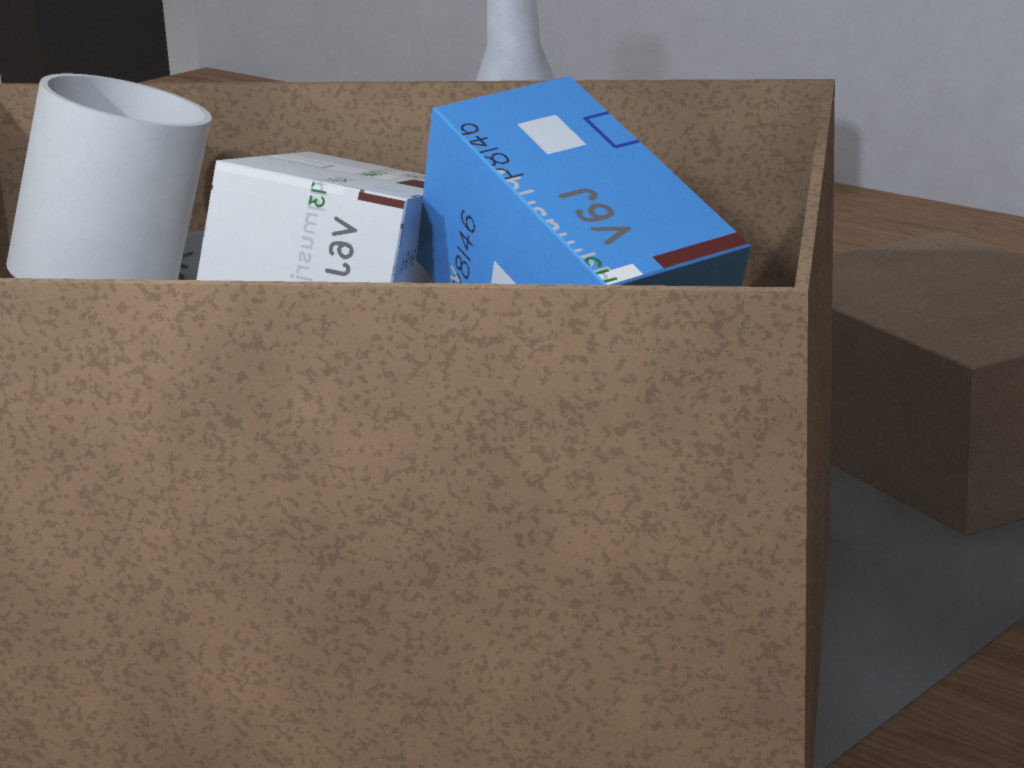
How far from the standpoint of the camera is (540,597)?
685 mm

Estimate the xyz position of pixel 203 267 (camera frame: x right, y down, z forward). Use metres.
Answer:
(-0.121, -0.046, 0.805)

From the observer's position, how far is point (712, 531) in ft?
2.183

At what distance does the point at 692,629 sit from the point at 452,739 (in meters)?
0.096

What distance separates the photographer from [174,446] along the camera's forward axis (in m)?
0.688

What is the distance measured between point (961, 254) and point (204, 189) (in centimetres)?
40.9

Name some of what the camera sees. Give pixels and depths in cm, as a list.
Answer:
- mug (107, 181): 82.9 cm

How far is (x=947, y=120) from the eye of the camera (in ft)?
4.881

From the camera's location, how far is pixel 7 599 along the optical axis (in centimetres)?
72.1

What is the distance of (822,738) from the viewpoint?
0.807 meters

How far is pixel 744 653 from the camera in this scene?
679mm

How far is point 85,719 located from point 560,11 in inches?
43.20

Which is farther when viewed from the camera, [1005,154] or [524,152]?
[1005,154]

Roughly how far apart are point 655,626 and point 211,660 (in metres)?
0.157

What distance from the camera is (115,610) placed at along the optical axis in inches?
28.16

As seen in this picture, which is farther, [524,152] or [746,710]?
[524,152]

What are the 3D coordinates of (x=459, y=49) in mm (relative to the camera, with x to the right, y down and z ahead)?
(-47, -296, 1822)

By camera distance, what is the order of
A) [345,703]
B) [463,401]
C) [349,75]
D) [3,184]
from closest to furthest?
[463,401] → [345,703] → [3,184] → [349,75]
